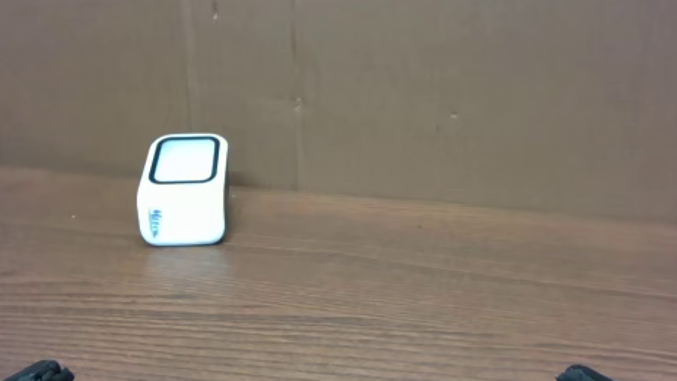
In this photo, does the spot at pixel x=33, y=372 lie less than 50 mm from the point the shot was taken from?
no

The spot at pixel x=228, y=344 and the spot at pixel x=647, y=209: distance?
511 mm

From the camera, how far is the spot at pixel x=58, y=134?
700 mm

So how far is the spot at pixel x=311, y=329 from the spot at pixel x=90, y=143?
492 mm

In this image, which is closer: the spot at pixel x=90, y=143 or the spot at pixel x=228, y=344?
the spot at pixel x=228, y=344

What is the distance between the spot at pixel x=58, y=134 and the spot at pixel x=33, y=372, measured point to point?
724 mm

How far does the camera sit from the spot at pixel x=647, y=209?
582 mm

